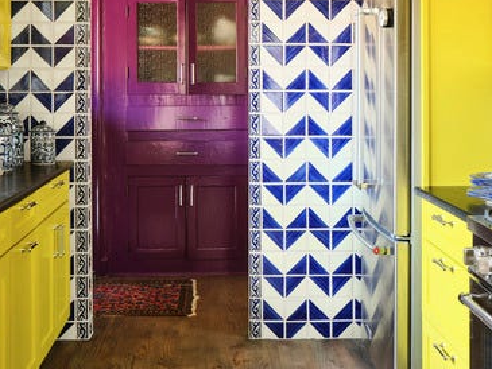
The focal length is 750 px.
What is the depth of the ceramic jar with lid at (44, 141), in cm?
372.9
